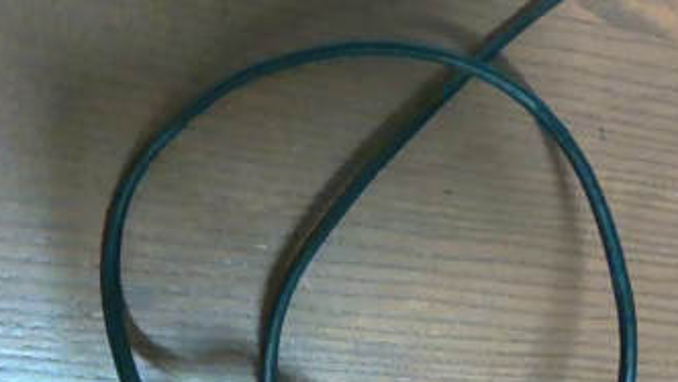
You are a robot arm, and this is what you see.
**Camera-to-surface at x=417, y=133 range, in inches?**
~7.8 inches

**camera to the surface at x=446, y=217 distance pls
(Unit: inches)**
~7.9 inches

**distance from camera to the surface at x=264, y=121, in inches?**
~7.4 inches

